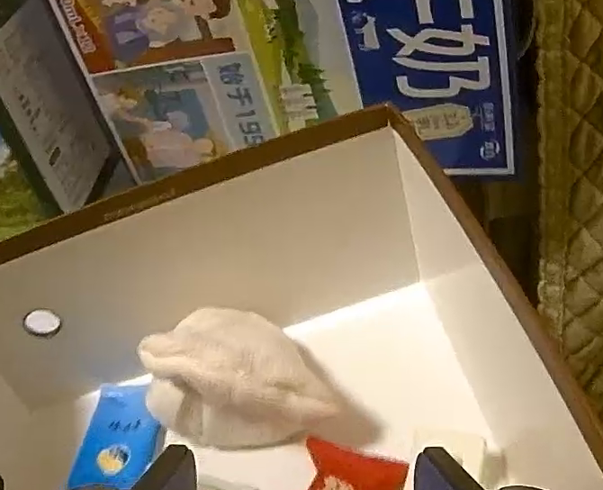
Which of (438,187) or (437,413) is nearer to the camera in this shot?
(438,187)

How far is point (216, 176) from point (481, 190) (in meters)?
0.231

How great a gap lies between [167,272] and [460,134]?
19.1cm

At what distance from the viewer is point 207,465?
0.311 metres

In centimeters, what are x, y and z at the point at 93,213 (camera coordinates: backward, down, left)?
(-29.1, -1.5, 9.3)

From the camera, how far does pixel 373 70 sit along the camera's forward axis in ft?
1.228

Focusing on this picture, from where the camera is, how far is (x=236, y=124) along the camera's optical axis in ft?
1.400

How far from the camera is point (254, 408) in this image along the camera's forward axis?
278mm

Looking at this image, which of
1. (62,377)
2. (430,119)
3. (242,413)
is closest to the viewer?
(242,413)

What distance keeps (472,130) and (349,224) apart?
0.115m

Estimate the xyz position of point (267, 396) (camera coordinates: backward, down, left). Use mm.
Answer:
(-268, 61, 14)

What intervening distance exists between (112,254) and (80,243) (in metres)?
0.016

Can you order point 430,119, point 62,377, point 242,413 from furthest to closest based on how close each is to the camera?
point 430,119 > point 62,377 > point 242,413

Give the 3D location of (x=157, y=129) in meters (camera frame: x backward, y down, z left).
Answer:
(-0.445, -0.079, 0.097)

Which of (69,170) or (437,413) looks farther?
(69,170)

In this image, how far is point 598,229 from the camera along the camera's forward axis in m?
0.453

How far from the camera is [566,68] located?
0.393 meters

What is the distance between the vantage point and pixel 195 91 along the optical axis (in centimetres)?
41.5

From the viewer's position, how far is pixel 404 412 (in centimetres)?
30.8

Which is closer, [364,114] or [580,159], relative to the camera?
[364,114]

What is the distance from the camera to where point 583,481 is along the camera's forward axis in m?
0.174

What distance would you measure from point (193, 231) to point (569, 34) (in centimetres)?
25.6

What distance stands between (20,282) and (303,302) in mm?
144
